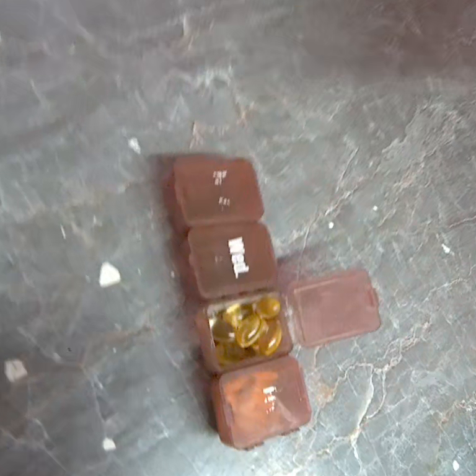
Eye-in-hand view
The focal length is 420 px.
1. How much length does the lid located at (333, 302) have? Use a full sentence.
The longest visible dimension of the lid located at (333, 302) is 3.8 cm.
